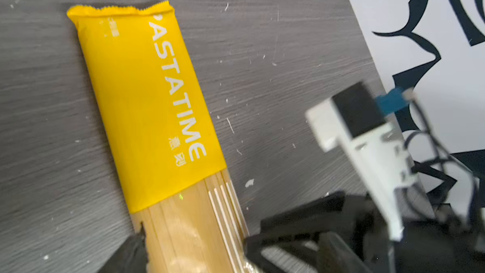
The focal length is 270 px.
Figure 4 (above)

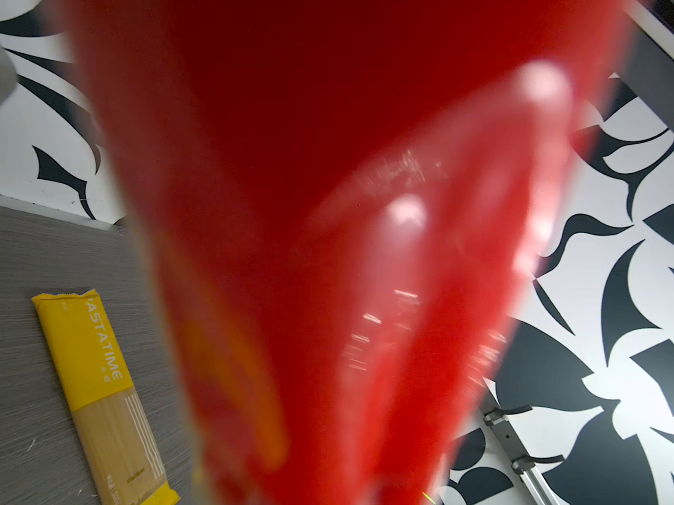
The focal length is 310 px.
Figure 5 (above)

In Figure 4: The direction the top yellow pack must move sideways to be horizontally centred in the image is right.
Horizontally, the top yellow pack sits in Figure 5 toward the left.
